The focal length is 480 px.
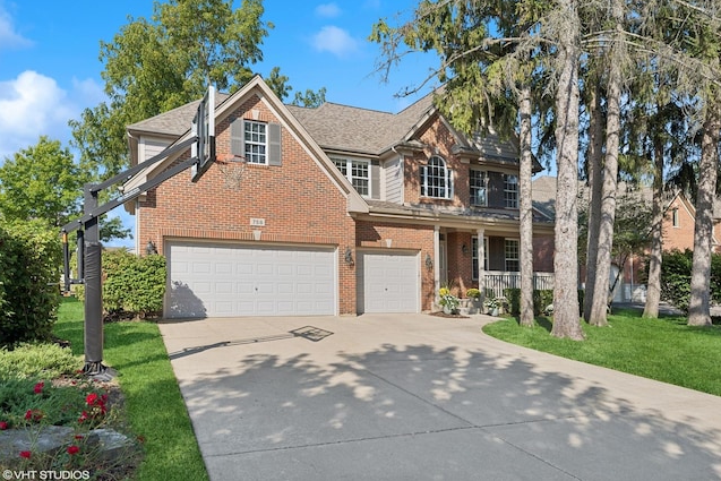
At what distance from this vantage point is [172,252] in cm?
1335

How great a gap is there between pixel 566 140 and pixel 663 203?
28.9 feet

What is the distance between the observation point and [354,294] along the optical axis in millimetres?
15430

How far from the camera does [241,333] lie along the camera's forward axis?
36.0ft

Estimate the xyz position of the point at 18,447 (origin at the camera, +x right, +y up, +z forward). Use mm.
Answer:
(-2564, -1554, 3628)

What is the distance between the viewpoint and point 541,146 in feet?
58.1

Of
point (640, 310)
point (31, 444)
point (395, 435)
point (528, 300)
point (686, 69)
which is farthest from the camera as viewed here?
point (640, 310)

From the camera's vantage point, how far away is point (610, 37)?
1163 centimetres

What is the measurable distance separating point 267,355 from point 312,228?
6.90 metres

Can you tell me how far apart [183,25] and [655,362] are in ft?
94.5

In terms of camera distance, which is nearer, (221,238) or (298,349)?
(298,349)

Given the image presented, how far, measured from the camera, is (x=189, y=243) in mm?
13584

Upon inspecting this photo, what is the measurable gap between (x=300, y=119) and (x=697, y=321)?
49.0 ft

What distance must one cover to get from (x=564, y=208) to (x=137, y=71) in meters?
24.5

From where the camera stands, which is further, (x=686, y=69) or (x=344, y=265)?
(x=344, y=265)

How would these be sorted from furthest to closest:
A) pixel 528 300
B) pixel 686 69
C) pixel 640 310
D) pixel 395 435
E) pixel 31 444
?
pixel 640 310 → pixel 528 300 → pixel 686 69 → pixel 395 435 → pixel 31 444

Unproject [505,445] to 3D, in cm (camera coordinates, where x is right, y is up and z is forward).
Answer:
(139, -197, 465)

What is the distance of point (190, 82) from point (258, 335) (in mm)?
21471

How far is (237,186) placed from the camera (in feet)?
46.4

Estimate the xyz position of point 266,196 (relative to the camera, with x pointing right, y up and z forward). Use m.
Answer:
(-2.81, 1.32, 14.47)

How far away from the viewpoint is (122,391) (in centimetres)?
589

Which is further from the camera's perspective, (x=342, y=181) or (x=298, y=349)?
(x=342, y=181)

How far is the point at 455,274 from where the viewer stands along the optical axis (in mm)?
19074
